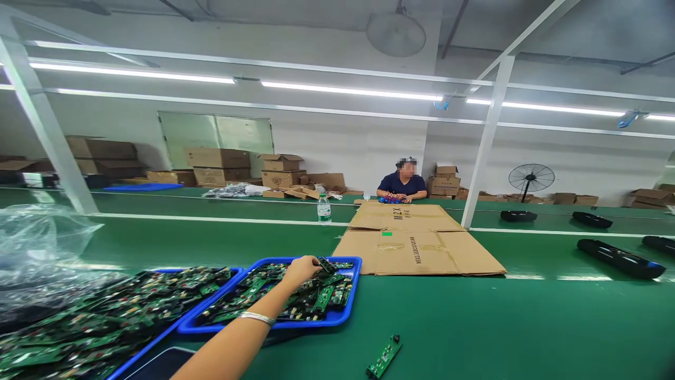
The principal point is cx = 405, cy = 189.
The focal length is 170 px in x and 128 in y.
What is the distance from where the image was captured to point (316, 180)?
3651mm

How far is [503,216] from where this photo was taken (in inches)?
53.69

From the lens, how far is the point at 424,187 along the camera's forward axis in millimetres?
1989

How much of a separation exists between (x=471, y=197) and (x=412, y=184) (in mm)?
1013

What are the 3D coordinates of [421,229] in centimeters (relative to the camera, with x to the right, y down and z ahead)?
(8.7, 29.6, 93.3)

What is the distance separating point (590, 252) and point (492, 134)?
3.149ft

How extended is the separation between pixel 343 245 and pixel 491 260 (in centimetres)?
61.7

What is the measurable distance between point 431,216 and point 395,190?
769mm

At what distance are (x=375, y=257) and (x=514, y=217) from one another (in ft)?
3.99

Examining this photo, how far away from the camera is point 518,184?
4053mm

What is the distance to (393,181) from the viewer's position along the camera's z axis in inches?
71.15

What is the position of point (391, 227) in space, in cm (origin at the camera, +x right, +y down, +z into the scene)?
(-8.2, 28.0, 93.7)

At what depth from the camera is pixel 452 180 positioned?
361.2cm

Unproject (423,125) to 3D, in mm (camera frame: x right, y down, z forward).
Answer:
(292, -1377, 2701)

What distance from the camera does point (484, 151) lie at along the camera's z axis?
2.816 ft

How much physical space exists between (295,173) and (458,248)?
10.828 feet

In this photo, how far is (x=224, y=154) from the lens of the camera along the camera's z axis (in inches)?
143.27

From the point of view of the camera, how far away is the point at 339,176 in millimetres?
3716
